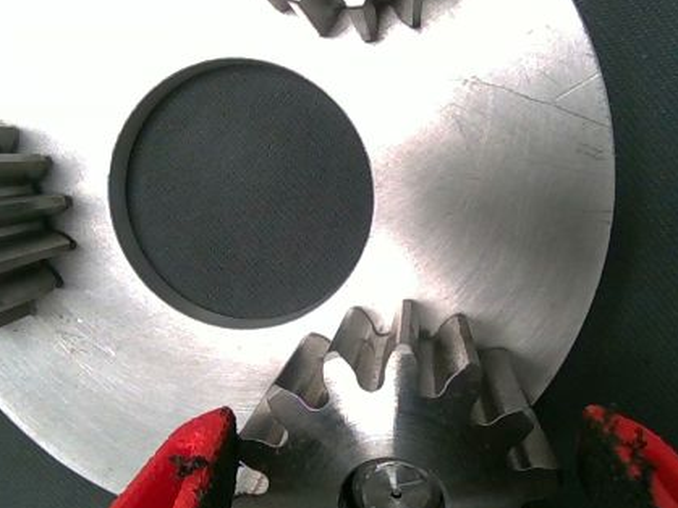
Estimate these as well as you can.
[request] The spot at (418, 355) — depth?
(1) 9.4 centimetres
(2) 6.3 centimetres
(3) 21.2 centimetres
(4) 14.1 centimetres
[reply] 1
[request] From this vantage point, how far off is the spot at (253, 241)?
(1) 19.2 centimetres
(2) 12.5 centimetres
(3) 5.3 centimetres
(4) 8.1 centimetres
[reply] 2
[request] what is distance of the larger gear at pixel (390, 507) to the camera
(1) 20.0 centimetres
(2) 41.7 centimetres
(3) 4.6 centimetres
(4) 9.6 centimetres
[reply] 4
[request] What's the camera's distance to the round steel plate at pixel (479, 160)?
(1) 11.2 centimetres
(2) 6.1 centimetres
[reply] 1
